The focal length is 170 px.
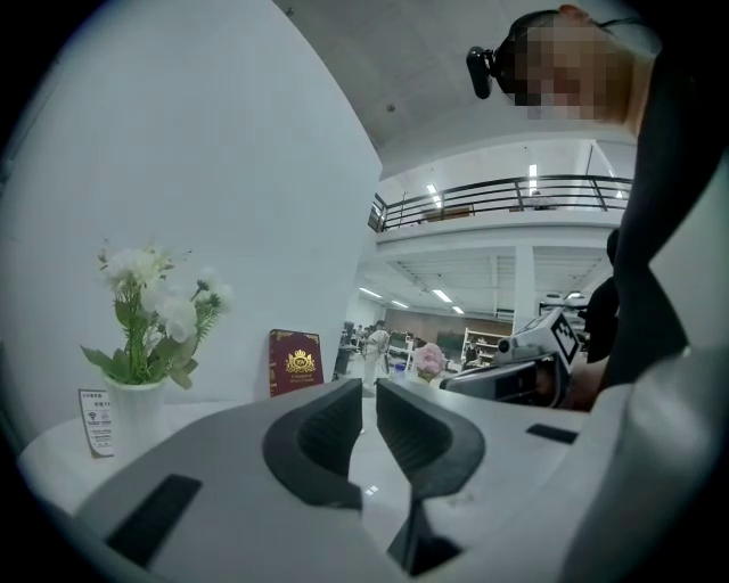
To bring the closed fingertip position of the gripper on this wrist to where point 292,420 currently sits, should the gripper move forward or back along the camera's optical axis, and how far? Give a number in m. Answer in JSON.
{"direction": "back", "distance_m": 0.054}

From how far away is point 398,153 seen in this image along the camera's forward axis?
137.53 inches

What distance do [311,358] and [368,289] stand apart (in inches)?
171.25

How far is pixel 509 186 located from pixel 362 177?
9.789ft

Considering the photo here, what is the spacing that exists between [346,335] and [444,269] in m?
2.78

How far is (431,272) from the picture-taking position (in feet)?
12.79

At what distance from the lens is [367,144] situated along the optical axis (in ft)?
2.75

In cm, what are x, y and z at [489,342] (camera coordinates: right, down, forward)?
(429.4, 172.7, 520.6)

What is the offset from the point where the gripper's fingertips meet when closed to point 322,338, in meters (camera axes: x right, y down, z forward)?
(-0.192, 0.136, 0.580)

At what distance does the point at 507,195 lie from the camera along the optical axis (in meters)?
2.11

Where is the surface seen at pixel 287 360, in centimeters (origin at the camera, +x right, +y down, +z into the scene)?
(-24.6, 20.8, 48.4)

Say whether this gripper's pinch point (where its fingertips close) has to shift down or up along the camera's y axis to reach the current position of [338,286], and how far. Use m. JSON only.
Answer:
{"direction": "up", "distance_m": 0.084}

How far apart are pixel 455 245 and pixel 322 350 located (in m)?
2.41

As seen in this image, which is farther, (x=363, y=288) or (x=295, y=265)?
(x=363, y=288)

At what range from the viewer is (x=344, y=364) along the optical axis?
3.61 metres

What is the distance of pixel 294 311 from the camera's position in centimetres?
59.0

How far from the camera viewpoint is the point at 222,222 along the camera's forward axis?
15.36 inches

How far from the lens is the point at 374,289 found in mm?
4917

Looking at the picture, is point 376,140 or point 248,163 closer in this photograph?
point 248,163

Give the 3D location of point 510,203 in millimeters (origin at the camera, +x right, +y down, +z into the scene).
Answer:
(2262, -1423, 2059)

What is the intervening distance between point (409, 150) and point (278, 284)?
178.11 inches

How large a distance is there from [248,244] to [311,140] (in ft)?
1.74

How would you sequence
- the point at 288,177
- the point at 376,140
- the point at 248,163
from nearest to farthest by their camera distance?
the point at 248,163 → the point at 288,177 → the point at 376,140

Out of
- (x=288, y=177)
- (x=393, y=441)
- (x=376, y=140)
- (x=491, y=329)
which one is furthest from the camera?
(x=491, y=329)

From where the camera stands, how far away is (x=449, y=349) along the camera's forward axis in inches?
211.48

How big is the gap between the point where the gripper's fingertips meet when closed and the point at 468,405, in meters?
0.06

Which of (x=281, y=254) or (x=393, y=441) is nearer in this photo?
(x=393, y=441)
